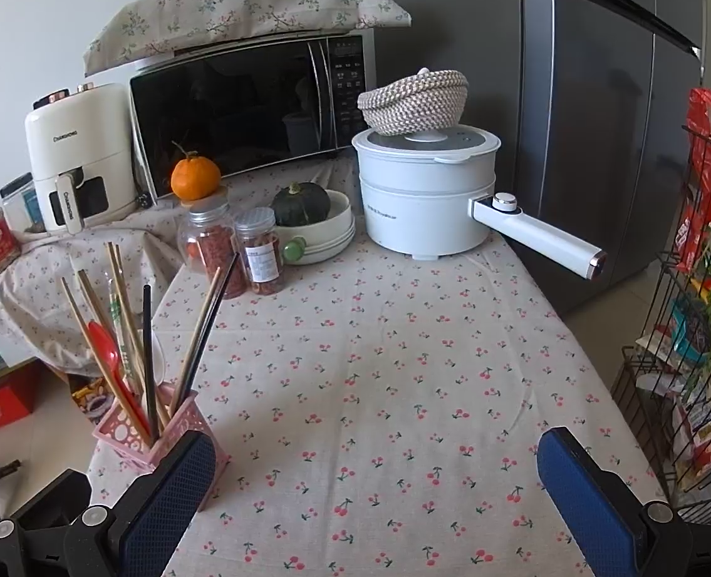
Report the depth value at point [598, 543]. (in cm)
6
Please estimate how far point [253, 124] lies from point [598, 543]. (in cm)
75
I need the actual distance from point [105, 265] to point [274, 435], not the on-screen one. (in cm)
54
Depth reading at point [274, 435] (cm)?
37
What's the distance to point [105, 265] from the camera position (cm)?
65
